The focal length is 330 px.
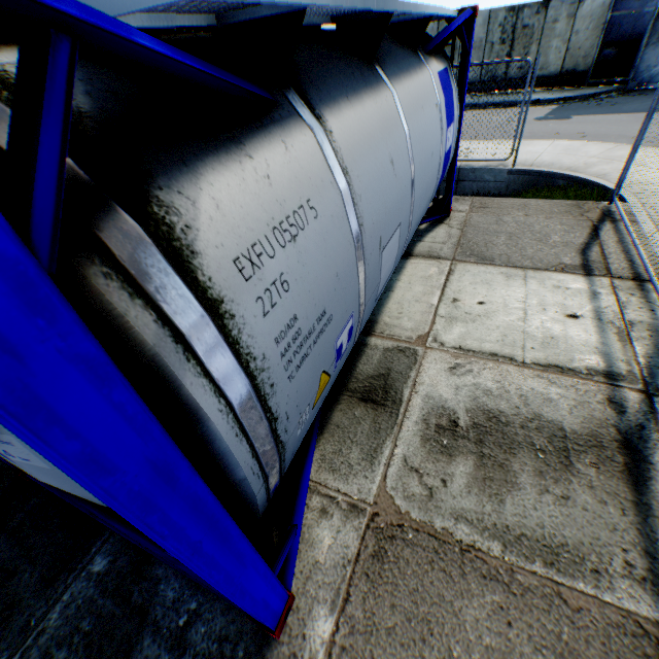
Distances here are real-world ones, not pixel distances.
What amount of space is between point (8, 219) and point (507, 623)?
296cm

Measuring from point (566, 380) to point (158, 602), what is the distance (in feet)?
13.0

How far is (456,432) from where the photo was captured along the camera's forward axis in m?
3.01

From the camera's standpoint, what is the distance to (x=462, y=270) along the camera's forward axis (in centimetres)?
504

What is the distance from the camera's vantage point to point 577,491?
2.53m

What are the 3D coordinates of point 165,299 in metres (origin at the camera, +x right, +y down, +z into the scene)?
(-0.51, -0.09, 1.02)

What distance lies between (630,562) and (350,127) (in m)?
3.40

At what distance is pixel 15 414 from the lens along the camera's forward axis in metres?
0.59

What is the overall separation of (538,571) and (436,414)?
51.8 inches

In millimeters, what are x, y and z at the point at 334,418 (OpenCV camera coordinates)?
(46, 882, 3262)

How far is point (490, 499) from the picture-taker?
8.37 ft

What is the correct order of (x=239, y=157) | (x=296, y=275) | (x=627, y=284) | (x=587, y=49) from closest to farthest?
(x=239, y=157) → (x=296, y=275) → (x=627, y=284) → (x=587, y=49)

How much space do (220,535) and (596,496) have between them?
9.07 ft

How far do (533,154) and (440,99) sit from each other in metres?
6.69

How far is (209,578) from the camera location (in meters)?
1.26

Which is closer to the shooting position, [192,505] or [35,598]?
[192,505]

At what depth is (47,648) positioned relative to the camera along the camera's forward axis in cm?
215

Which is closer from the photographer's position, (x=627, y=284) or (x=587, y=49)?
(x=627, y=284)

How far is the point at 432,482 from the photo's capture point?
2695 mm

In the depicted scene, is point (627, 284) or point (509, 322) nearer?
point (509, 322)

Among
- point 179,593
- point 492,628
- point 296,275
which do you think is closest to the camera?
point 296,275

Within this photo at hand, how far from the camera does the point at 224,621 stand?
216cm

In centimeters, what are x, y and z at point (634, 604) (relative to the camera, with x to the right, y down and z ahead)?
(187, 169, 202)
